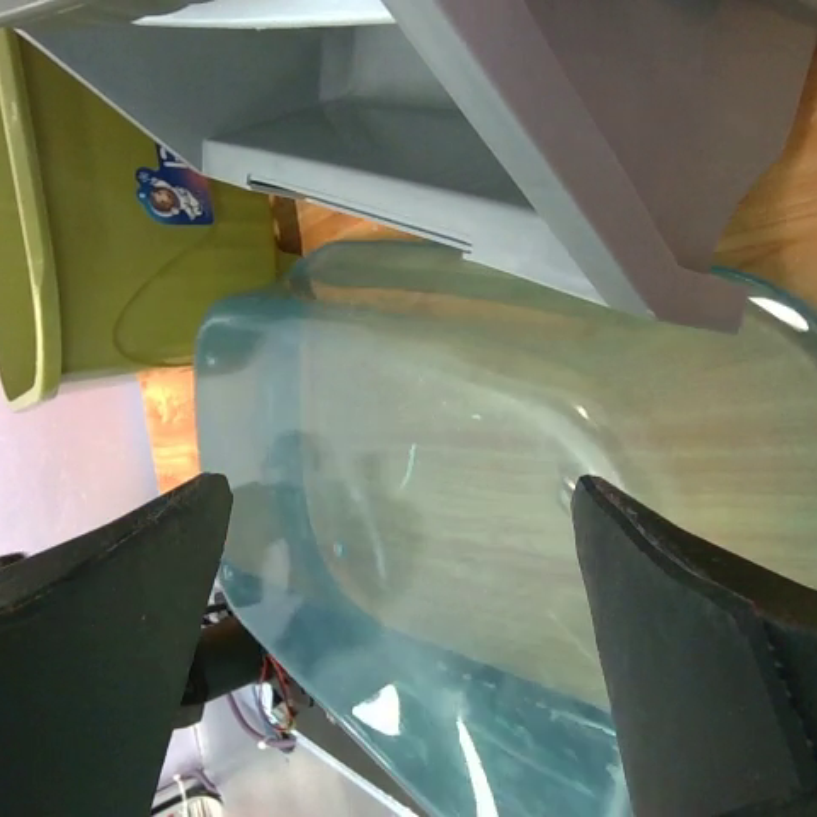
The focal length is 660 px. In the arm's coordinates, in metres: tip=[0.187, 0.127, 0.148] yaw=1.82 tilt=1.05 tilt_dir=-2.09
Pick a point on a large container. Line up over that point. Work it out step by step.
Large container: at (97, 290)
Spot straight below the gripper: (719, 404)
Gap right in the image ≈ -0.286 m
Gap up in the image ≈ 0.032 m
Image right, in the arm's axes = (cos(yaw), sin(yaw)) = (cos(1.82), sin(1.82)) = (-0.247, 0.969)
Image up, in the arm's axes = (-sin(yaw), cos(yaw)) = (-0.969, -0.247)
Move = gap right × image right + gap up × image up = -0.286 × (-0.247, 0.969) + 0.032 × (-0.969, -0.247) = (0.040, -0.285) m
Target = tip + move = (0.187, 0.127) + (0.040, -0.285) = (0.227, -0.158) m
Distance to move = √(0.040² + (-0.285)²) = 0.288 m
Lined up to begin with (within 0.02 m)? 0.288 ≥ 0.02, so no
